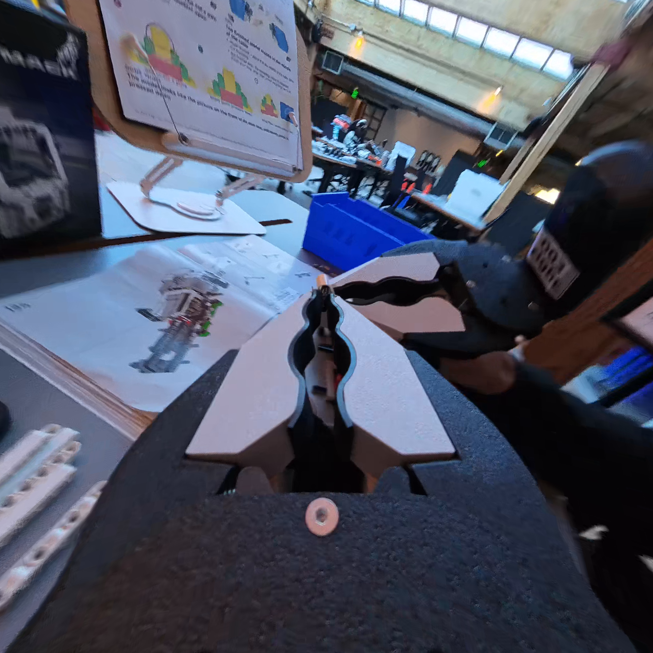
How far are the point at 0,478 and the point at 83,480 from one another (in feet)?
0.114

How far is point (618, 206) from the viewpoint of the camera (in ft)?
0.386

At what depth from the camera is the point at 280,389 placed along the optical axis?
81 mm

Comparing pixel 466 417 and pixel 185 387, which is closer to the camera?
pixel 466 417

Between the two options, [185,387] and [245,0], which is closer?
[185,387]

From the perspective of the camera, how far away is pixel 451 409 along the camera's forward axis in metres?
0.075

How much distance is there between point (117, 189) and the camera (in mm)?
442

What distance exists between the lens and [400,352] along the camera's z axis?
95mm

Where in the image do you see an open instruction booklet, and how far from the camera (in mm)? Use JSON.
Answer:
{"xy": [159, 318], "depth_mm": 270}

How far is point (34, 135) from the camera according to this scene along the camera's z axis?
0.791 feet

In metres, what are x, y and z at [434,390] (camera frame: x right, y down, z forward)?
(0.032, 0.019, 0.081)

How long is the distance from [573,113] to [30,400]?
18.934 ft

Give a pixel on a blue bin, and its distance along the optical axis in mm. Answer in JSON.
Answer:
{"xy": [353, 233], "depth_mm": 503}

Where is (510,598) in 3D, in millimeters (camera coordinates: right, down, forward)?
(28, 41, 41)

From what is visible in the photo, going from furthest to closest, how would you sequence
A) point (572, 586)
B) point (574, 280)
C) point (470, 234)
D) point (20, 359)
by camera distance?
point (470, 234) → point (20, 359) → point (574, 280) → point (572, 586)

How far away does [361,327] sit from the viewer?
0.357ft

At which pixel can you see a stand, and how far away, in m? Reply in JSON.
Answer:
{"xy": [190, 205], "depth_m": 0.486}

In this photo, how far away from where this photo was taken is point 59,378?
0.649ft

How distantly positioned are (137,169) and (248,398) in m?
3.030

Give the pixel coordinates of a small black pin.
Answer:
[323, 290]

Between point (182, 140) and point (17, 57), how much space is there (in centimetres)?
13.1
